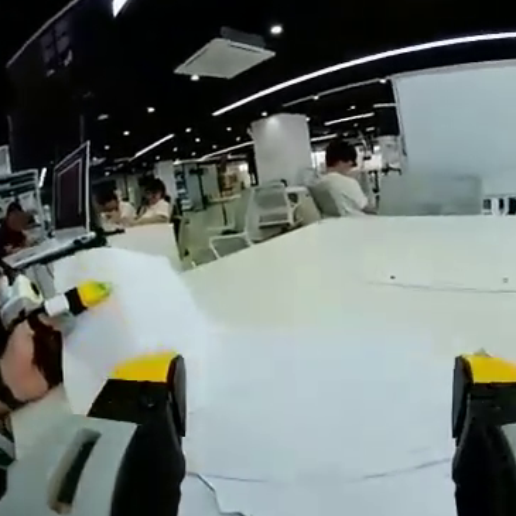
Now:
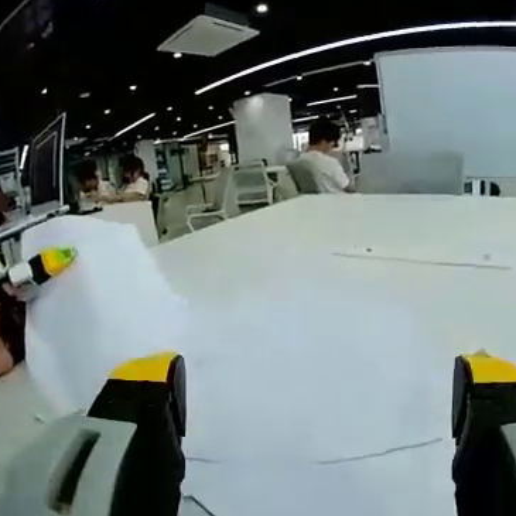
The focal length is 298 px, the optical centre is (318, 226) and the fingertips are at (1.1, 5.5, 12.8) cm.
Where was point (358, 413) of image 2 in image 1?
[381, 434]
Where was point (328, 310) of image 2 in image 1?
[355, 338]
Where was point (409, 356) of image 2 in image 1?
[429, 380]
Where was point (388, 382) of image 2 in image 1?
[409, 405]
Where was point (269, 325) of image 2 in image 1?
[299, 353]
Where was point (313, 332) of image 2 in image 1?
[341, 360]
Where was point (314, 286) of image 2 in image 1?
[341, 314]
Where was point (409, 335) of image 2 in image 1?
[430, 360]
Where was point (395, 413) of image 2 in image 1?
[411, 430]
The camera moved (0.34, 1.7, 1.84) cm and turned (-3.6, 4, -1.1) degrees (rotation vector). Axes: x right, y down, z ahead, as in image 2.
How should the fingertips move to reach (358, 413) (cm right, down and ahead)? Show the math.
In image 1: (381, 434)
Lens distortion: too large to triangulate
Depth by eye ≈ 17.5 cm
Right of the camera ≈ 2.7 cm
Down from the camera ≈ 12.9 cm
From the fingertips = (right, down, depth) - fingertips = (2.7, 12.9, 17.5) - (1.1, 5.5, 12.8) = (1.6, 7.4, 4.7) cm
Would the fingertips close on that exact spot? no
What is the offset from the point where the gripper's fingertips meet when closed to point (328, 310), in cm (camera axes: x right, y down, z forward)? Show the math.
In image 1: (355, 338)
Lens distortion: small
With the camera's turn undone = (355, 338) rotated by (3.6, -4, 1.1) degrees = (332, 317)
Disparity in y = 317 - 310 = 7 px, too small to triangulate
Depth by eye ≈ 32.2 cm
Right of the camera ≈ 1.1 cm
Down from the camera ≈ 9.3 cm
From the fingertips = (right, down, depth) - fingertips = (1.1, 9.3, 32.2) - (1.1, 5.5, 12.8) = (0.0, 3.8, 19.4) cm
Would the fingertips close on that exact spot? no
